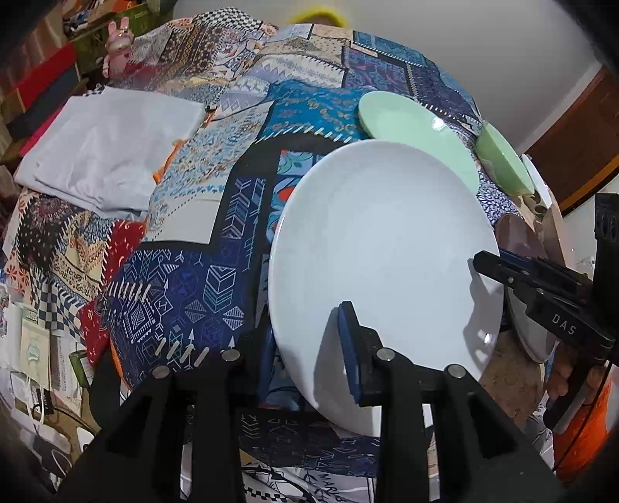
I need the actual distance from the spot at pixel (305, 188) to the spot at pixel (253, 131), not the on-screen one. Answer: 0.179 metres
Camera-to-spot at pixel (253, 131) range? Answer: 0.248 metres
Find the depth of the spot at pixel (305, 188). Answer: 0.119 metres
Report the depth value at the spot at pixel (367, 158). Answer: 0.138 metres
